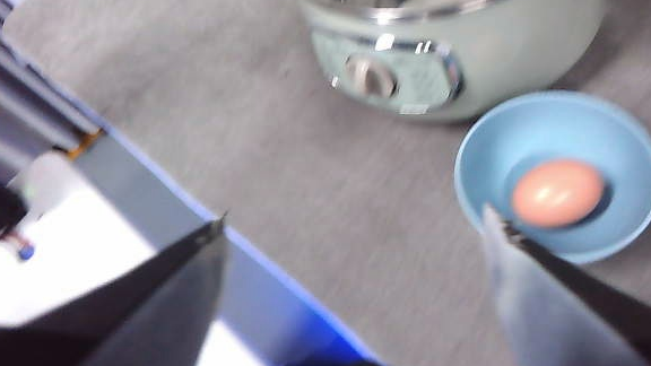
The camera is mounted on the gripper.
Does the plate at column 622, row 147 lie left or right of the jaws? Right.
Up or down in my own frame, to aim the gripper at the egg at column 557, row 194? Down.
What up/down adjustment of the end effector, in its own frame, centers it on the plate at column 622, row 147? Down by 5.9cm.
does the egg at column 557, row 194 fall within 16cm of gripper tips No.
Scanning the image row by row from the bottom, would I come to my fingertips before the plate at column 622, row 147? Yes.
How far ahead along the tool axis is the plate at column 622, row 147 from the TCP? 19.6cm.
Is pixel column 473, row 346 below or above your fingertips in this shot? Below.
